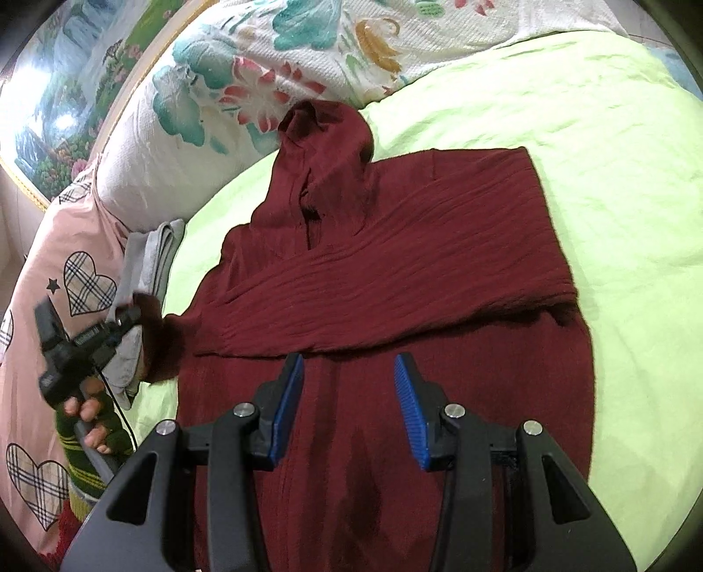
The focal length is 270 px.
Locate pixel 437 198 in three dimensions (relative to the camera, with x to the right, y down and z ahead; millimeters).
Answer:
(80, -78, 219)

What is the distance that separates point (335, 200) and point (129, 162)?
61.4 centimetres

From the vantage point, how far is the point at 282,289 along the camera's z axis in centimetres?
26.5

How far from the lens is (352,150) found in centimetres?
32.2

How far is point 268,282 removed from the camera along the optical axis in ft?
0.926

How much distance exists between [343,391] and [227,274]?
0.244m

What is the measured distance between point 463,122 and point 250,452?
0.348m

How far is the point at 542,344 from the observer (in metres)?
0.112

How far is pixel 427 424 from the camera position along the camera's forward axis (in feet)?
0.226

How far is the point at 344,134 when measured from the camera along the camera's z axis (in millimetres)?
369

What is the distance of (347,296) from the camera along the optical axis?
21.6 cm

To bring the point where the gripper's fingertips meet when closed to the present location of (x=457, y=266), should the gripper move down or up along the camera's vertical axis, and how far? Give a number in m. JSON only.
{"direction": "up", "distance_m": 0.051}

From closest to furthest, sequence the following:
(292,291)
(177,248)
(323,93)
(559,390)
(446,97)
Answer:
(559,390) → (292,291) → (446,97) → (323,93) → (177,248)

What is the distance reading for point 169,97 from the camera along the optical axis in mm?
374

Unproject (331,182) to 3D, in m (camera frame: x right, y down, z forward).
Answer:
(-0.018, -0.128, 0.314)

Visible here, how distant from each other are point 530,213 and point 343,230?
190 millimetres

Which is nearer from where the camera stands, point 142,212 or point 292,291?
point 292,291

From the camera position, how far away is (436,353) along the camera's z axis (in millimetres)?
150

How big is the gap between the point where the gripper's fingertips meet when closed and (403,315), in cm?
6.2

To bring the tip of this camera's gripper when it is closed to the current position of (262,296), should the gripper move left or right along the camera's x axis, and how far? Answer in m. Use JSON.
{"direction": "left", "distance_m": 0.088}

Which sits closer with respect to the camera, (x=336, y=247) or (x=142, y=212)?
(x=336, y=247)

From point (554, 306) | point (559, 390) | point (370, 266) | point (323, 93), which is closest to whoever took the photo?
point (559, 390)

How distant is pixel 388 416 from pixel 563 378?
3.98 inches

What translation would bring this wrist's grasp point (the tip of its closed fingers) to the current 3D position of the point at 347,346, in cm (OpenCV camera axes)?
(0.0, 0.5, 5.8)

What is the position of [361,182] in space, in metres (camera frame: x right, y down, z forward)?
(0.018, -0.123, 0.301)

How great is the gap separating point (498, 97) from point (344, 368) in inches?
14.07

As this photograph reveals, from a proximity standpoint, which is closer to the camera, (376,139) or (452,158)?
(452,158)
